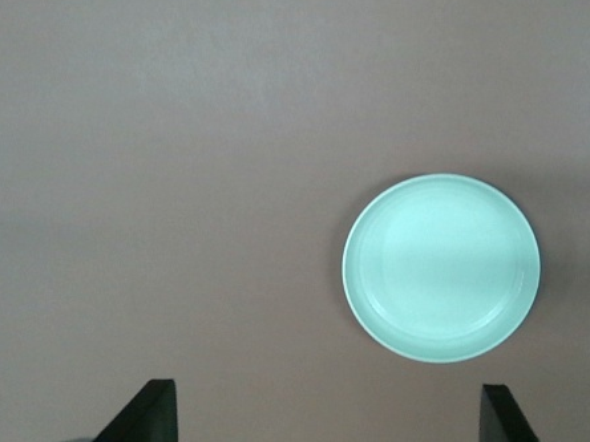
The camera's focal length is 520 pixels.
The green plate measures 200 millimeters across.
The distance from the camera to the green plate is 546 millimeters.
